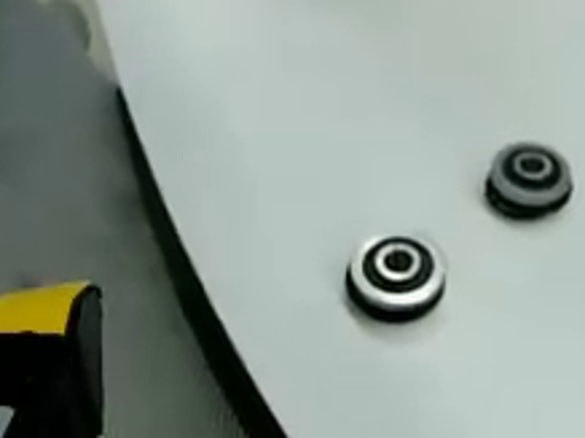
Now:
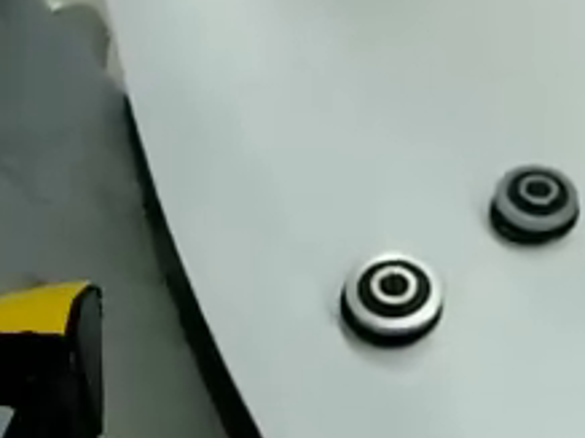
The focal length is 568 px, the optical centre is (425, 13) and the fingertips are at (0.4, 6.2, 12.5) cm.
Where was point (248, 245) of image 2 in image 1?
[248, 228]
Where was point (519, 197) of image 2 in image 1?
[514, 173]
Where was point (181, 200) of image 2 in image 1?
[179, 187]
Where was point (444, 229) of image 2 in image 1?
[441, 207]
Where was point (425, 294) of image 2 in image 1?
[428, 270]
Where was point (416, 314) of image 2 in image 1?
[419, 290]
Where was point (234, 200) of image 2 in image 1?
[232, 185]
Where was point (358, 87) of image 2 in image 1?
[348, 71]
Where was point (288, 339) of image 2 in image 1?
[294, 316]
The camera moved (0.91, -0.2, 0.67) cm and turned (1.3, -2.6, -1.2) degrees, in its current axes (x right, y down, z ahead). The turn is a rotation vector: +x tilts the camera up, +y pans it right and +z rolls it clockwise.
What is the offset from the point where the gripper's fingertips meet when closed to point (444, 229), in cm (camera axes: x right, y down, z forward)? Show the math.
In image 1: (441, 207)
Lens distortion: small
With the camera's turn undone = (441, 207) rotated by (-1.3, 2.6, 1.2) degrees = (463, 223)
Shift in x = 463 - 444 = 19 px
Pixels from centre = 463 - 425 = 38 px
Depth = (focal length * move right - pixels from centre * move ahead) / shift = (568 * 0.91 - 38 * 0.67) / 19 = (516.88 - 25.46) / 19 = 491.42 / 19 = 25.9 cm
Right of the camera: about 0.9 cm
Down from the camera: about 10.4 cm
Offset = (right, down, depth) - fingertips = (0.9, 10.4, 25.9) - (0.4, 6.2, 12.5) = (0.5, 4.2, 13.4) cm
Between the fingers? no
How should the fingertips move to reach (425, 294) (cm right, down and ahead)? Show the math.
In image 1: (428, 270)
Lens distortion: noticeable, but triangulation still works here
With the camera's turn undone = (428, 270) rotated by (-1.3, 2.6, 1.2) degrees = (448, 286)
Shift in x = 448 - 425 = 23 px
Pixels from centre = 448 - 425 = 23 px
Depth = (focal length * move right - pixels from centre * move ahead) / shift = (568 * 0.91 - 23 * 0.67) / 23 = (516.88 - 15.41) / 23 = 501.47 / 23 = 21.8 cm
Right of the camera: about 0.0 cm
Down from the camera: about 11.8 cm
Offset = (right, down, depth) - fingertips = (0.0, 11.8, 21.8) - (0.4, 6.2, 12.5) = (-0.4, 5.6, 9.3) cm
Between the fingers? no
